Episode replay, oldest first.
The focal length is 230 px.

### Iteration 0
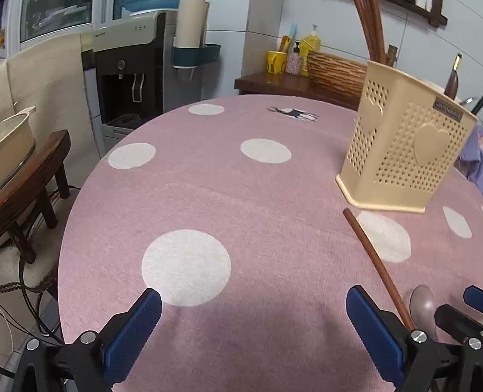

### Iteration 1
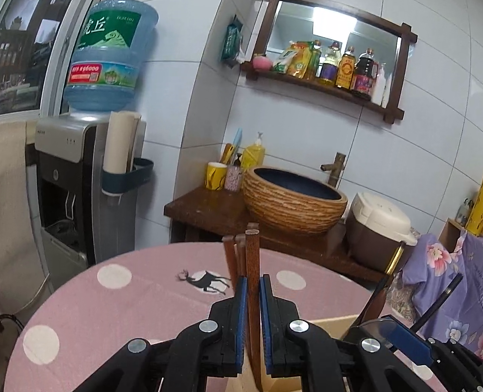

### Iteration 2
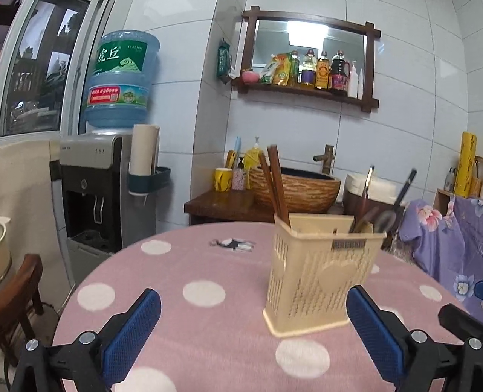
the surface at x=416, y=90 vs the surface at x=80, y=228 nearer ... The surface at x=80, y=228
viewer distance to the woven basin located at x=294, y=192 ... 31.2 inches
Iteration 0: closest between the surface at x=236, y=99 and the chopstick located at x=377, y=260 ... The chopstick located at x=377, y=260
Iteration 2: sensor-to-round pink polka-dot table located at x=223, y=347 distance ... 9.5 inches
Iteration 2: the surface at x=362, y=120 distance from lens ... 41.7 inches
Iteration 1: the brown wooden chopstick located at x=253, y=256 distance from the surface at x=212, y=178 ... 34.0 inches
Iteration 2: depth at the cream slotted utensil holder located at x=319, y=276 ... 9.6 inches
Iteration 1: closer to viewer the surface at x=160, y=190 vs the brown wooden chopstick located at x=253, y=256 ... The brown wooden chopstick located at x=253, y=256
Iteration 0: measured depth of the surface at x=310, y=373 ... 4.2 inches
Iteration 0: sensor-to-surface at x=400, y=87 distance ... 5.7 inches
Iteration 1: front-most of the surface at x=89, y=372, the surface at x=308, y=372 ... The surface at x=308, y=372
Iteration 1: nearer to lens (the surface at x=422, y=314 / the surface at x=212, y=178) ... The surface at x=422, y=314
